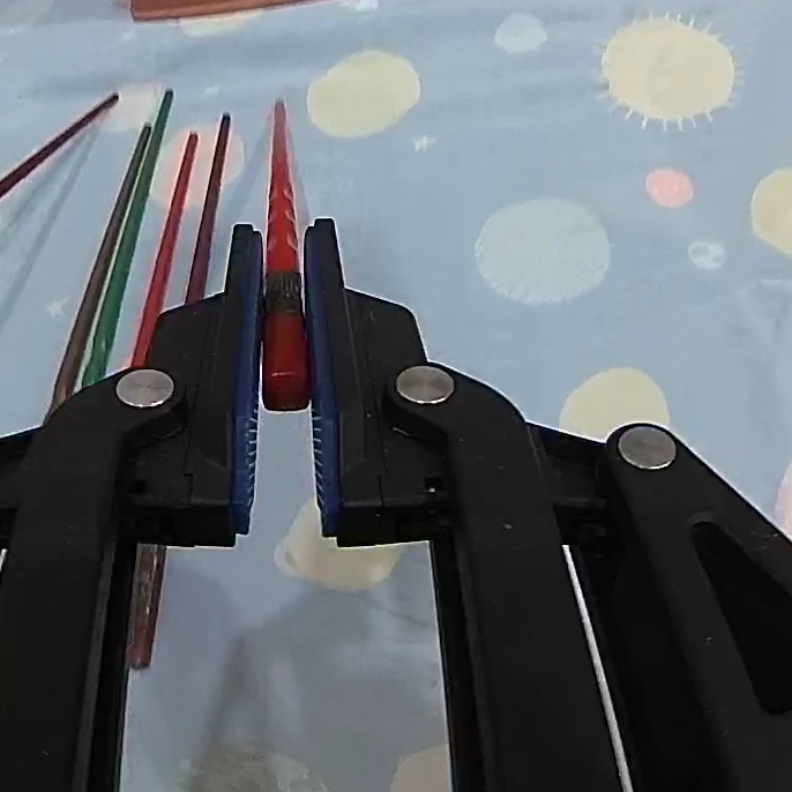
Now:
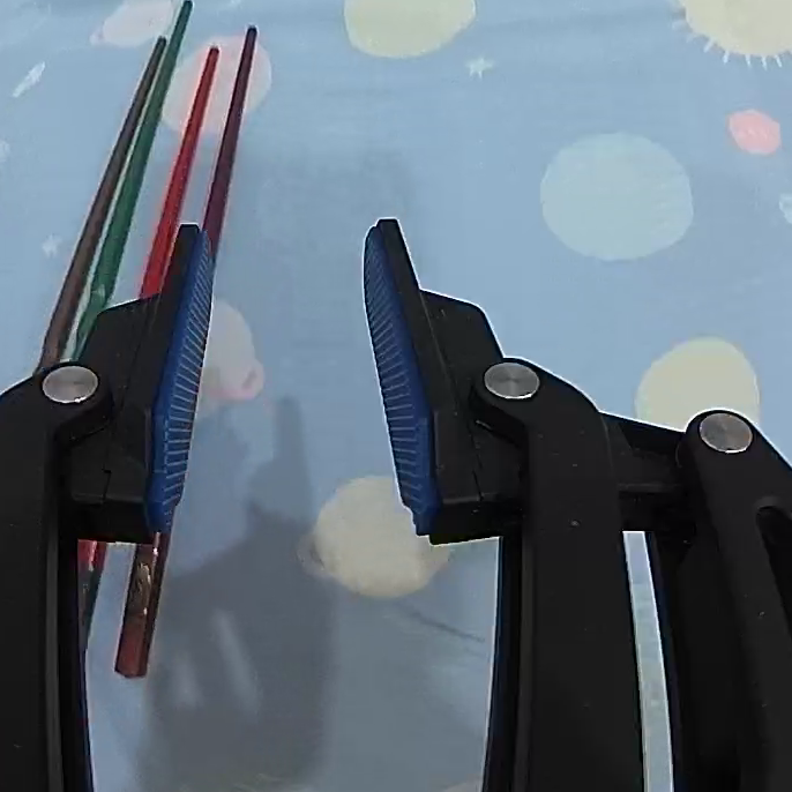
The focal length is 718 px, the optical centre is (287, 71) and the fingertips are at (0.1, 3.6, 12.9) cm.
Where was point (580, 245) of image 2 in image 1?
[509, 295]
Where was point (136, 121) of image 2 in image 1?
[127, 198]
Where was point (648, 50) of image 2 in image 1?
[574, 120]
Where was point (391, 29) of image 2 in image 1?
[348, 111]
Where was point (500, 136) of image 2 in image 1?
[441, 204]
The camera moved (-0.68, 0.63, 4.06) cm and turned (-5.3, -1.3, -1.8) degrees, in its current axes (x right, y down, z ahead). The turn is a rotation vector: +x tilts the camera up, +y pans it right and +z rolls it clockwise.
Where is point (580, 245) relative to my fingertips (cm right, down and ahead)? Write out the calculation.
In image 1: (509, 295)
Lens distortion: too large to triangulate
Depth ≈ 19.8 cm
Right of the camera ≈ 8.8 cm
Down from the camera ≈ 5.2 cm
Offset = (right, down, depth) - fingertips = (8.8, 5.2, 19.8) - (0.1, 3.6, 12.9) = (8.7, 1.6, 6.9) cm
Between the fingers? no
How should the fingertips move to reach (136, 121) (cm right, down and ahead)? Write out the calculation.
In image 1: (127, 198)
Lens distortion: small
With the camera's turn undone = (127, 198) rotated by (5.3, 1.3, 1.8) degrees = (143, 125)
Shift in x = 143 - 136 = 7 px, too small to triangulate
Depth ≈ 28.2 cm
Right of the camera = (x - centre x) · depth / focal length = (136 - 287) · 28.2 / 718 = -5.9 cm
Down from the camera = (y - centre y) · depth / focal length = (121 - 71) · 28.2 / 718 = 2.0 cm
Offset = (right, down, depth) - fingertips = (-5.9, 2.0, 28.2) - (0.1, 3.6, 12.9) = (-6.0, -1.6, 15.3) cm
Between the fingers? no
